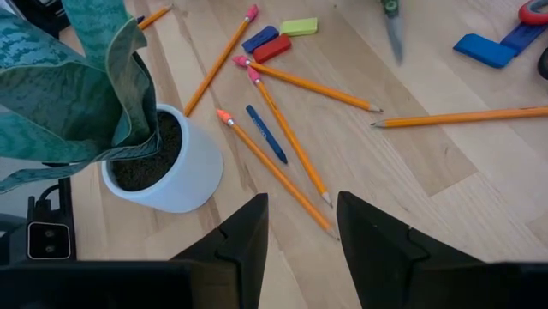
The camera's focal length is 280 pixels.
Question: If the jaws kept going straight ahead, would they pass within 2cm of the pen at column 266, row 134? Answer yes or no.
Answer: no

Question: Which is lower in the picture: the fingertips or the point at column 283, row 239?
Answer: In the picture, the point at column 283, row 239 appears lower than the fingertips.

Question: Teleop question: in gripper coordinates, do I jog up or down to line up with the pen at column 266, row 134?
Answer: Move down.

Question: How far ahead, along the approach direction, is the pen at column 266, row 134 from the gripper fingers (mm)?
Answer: Looks like 200mm.

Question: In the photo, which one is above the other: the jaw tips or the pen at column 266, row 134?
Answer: In the photo, the pen at column 266, row 134 is above the jaw tips.

